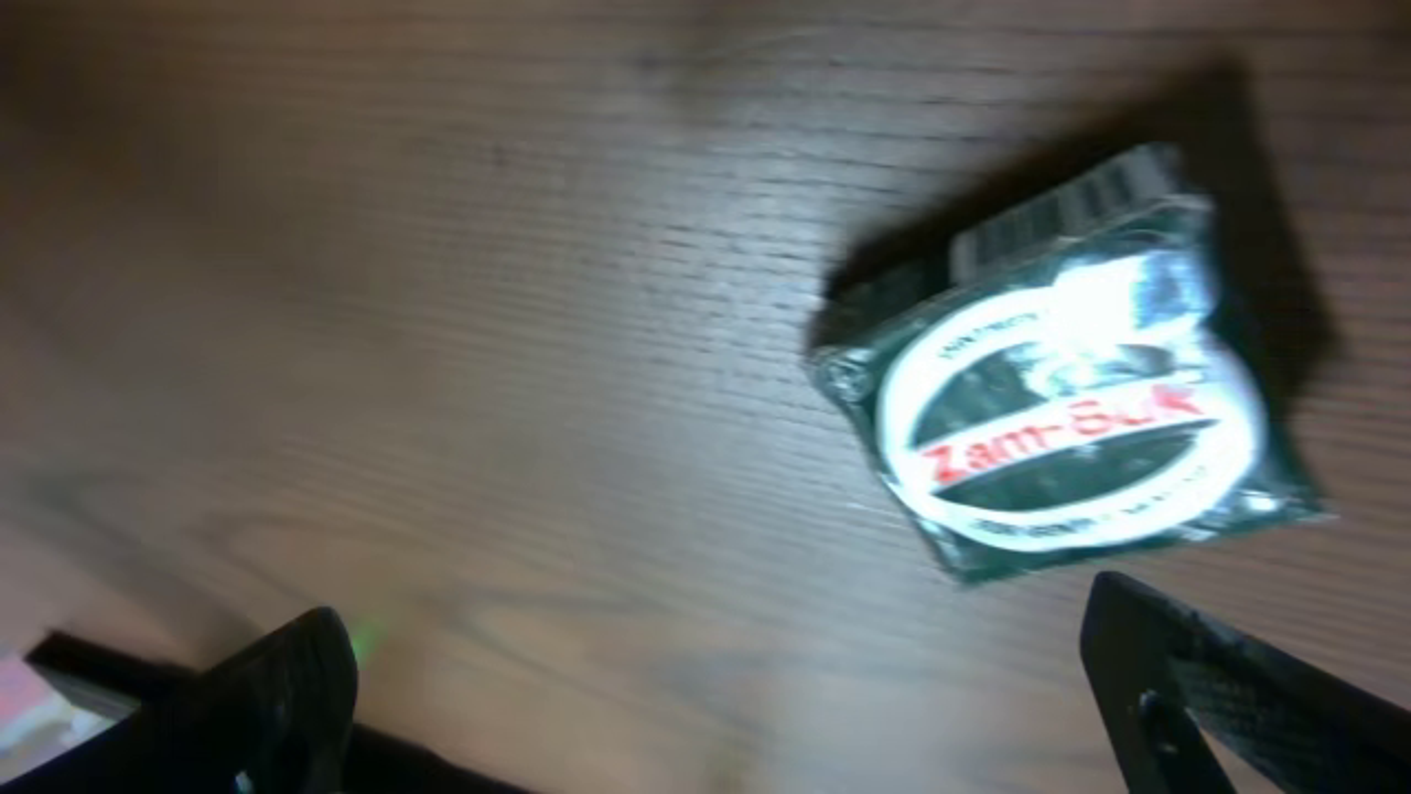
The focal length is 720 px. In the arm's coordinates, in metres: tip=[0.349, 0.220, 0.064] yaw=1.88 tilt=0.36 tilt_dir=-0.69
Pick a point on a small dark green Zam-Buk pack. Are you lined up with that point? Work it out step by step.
Small dark green Zam-Buk pack: at (1046, 389)
Spot straight below the gripper: (808, 360)
Gap right in the image ≈ 0.041 m
Gap up in the image ≈ 0.019 m (measured in the arm's xy plane; from this camera angle, the point appears below the landing spot)
Image right, in the arm's axes = (cos(yaw), sin(yaw)) = (cos(1.88), sin(1.88)) = (-0.304, 0.953)
Image up, in the arm's axes = (-sin(yaw), cos(yaw)) = (-0.953, -0.304)
Move = gap right × image right + gap up × image up = 0.041 × (-0.304, 0.953) + 0.019 × (-0.953, -0.304) = (-0.031, 0.033) m
Target = tip + move = (0.349, 0.220) + (-0.031, 0.033) = (0.318, 0.253) m
Length of the move = √((-0.031)² + 0.033²) = 0.045 m
Lined up (within 0.02 m)? 0.045 ≥ 0.02, so no
